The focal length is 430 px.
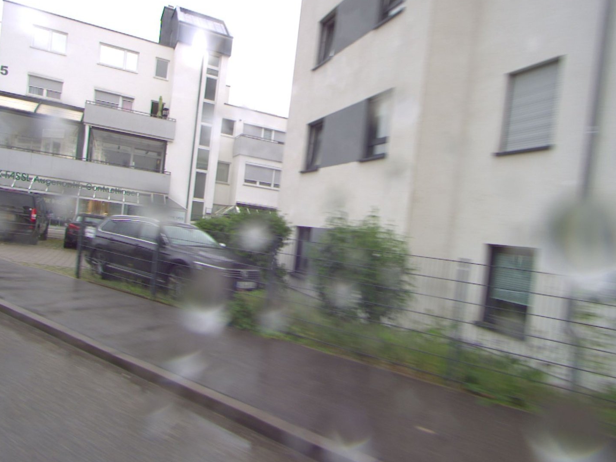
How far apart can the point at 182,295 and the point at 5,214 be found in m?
11.9

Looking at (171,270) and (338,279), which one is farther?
(171,270)

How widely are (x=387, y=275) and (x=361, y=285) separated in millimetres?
758

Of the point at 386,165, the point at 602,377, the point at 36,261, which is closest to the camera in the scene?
the point at 602,377

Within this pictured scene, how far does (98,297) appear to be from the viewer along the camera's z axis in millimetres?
7011

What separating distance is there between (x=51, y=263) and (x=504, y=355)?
11.2m

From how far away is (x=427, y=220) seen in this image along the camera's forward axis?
805 cm

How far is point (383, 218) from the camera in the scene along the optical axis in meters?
8.53

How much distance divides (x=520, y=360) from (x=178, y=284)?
5.81 metres

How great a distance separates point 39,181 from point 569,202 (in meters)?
27.0

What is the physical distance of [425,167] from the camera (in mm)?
7940

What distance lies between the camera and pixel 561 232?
6.35 m

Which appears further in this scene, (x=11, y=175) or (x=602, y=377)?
(x=11, y=175)

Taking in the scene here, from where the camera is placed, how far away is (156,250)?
23.5 ft

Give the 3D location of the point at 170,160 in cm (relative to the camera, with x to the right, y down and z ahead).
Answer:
(-917, -450, 2810)

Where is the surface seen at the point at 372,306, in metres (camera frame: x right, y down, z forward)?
(0.91, 1.03, 6.05)

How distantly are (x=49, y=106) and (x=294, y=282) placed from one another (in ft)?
75.3

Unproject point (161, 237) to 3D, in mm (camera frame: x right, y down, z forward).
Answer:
(-2504, 101, 7130)

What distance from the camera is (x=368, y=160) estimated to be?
9.15 meters

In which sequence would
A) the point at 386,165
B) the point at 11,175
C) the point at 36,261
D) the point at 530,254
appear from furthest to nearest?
the point at 11,175 > the point at 36,261 > the point at 386,165 > the point at 530,254

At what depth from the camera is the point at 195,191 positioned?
2910 centimetres

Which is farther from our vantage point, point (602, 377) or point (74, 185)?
point (74, 185)

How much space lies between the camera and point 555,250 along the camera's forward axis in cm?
640
